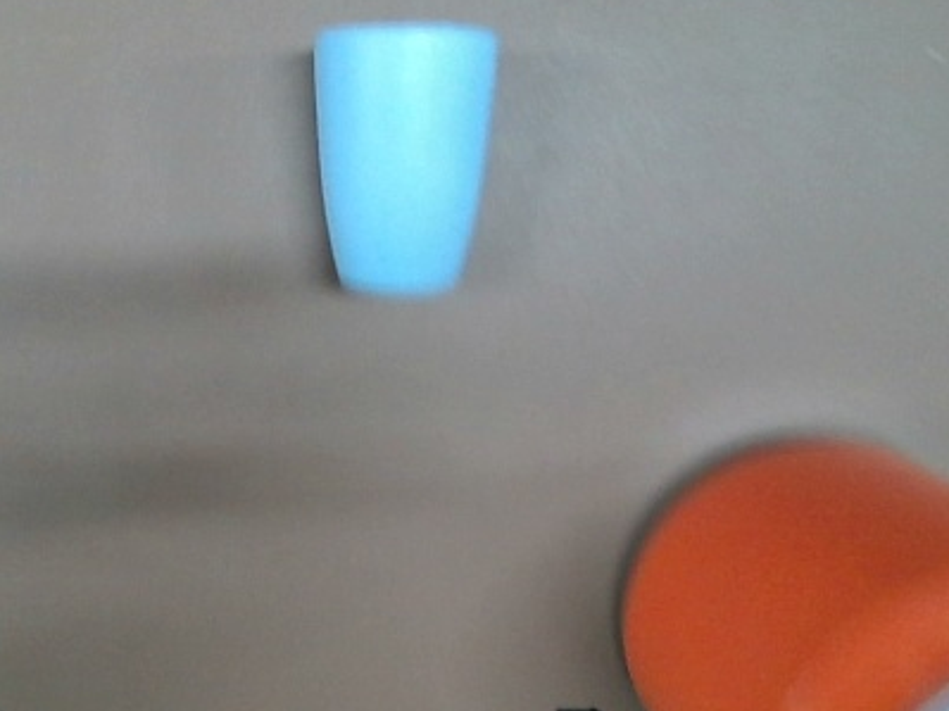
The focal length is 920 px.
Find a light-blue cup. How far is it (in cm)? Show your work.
Location: (400, 89)
Edge pixels: (406, 22), (406, 296)
Apparent size = 296 - 22 = 274 px
Real size ≈ 11.2 cm
Distance = focal length * real size / apparent size = 920 * 11.2 / 274 = 37.6 cm
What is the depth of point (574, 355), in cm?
44.7
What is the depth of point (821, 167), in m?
0.428
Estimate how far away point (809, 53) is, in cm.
41.8
